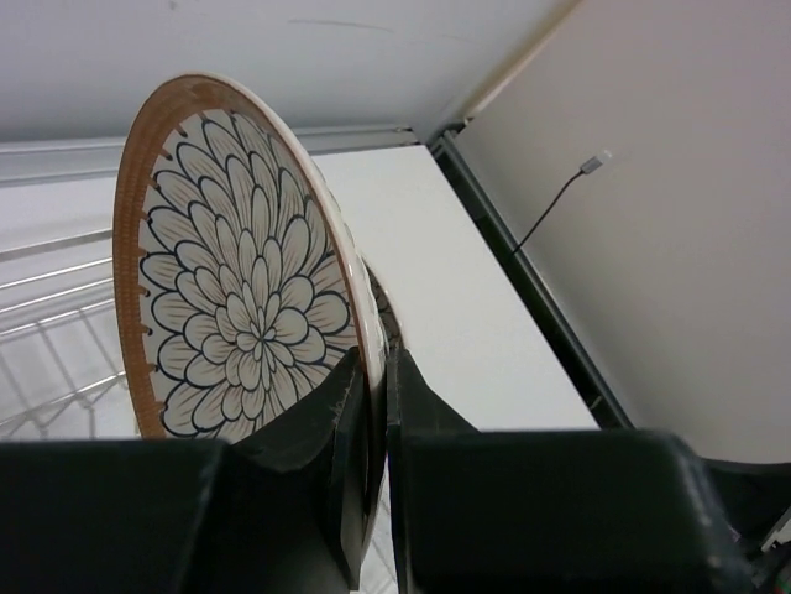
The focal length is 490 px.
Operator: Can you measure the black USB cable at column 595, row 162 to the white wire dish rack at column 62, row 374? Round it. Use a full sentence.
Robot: Measured in 3D, the distance from the black USB cable at column 595, row 162 to the white wire dish rack at column 62, row 374 is 77 cm.
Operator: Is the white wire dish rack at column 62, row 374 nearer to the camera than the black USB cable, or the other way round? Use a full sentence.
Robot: Comparing the black USB cable and the white wire dish rack at column 62, row 374, the smaller distance from the camera belongs to the white wire dish rack.
